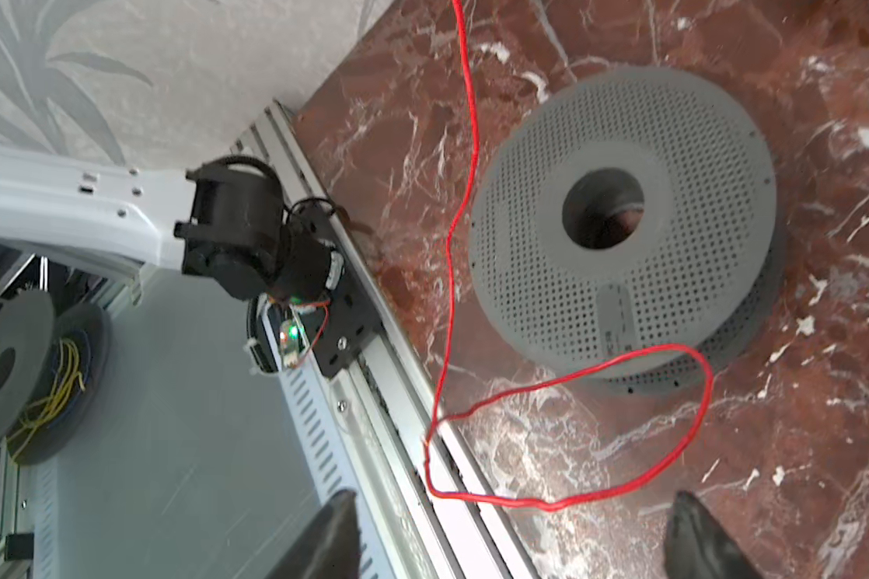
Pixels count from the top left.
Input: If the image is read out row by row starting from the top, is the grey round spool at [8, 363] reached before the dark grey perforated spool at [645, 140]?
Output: no
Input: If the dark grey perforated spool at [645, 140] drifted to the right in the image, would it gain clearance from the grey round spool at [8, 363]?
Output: yes
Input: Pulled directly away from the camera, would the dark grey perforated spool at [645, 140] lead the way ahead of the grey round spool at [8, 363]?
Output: no
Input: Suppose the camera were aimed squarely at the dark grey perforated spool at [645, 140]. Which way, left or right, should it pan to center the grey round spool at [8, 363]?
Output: left
